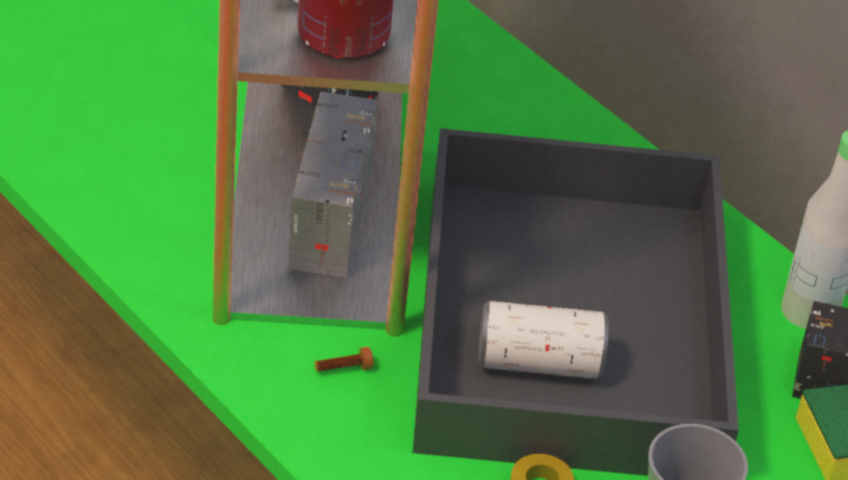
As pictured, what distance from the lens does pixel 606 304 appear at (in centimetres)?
225.4

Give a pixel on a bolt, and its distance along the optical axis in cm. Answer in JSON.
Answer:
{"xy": [347, 361], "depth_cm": 214.6}

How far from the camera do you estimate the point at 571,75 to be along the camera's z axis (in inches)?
114.69

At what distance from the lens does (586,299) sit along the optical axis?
2.257 m

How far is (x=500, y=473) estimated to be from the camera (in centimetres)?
207.4

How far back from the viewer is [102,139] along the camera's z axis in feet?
7.832

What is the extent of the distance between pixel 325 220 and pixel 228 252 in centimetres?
11.7

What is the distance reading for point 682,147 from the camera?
2788 millimetres

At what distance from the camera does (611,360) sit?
7.198ft

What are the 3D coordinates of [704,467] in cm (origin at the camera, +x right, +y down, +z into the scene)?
(26.1, 21.2, 203.6)

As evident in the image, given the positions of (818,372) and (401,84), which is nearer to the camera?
(401,84)

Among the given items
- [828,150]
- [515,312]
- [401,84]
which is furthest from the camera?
[828,150]

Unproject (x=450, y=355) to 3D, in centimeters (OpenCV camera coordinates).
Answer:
(2.6, 11.5, 218.1)

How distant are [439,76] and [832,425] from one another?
670 millimetres

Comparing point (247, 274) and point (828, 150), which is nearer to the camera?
point (247, 274)

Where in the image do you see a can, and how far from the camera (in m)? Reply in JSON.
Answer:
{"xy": [543, 340], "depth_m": 2.127}

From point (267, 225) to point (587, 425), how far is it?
0.443m

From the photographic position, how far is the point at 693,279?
7.522ft

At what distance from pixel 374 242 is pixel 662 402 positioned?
0.351 meters
